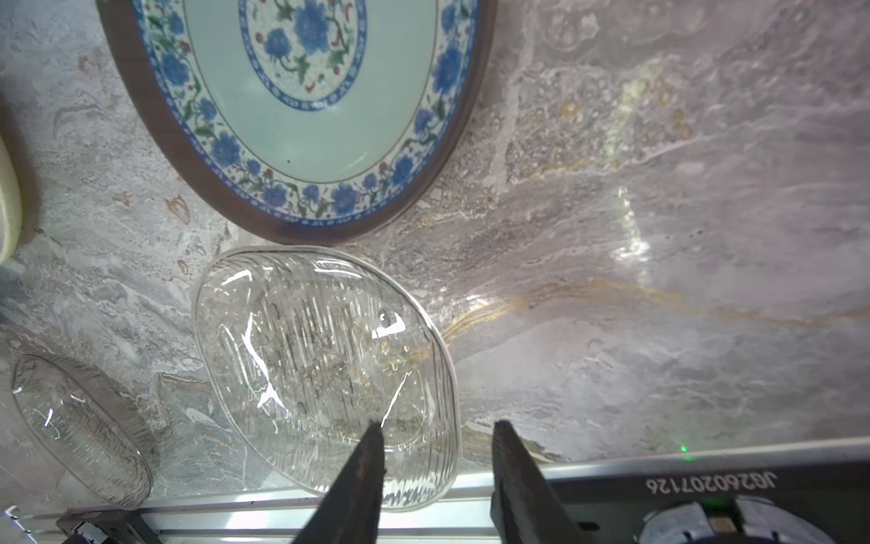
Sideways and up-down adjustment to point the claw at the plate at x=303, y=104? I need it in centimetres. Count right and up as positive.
[-5.5, 8.7]
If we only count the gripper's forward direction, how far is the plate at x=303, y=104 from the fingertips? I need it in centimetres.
7.5
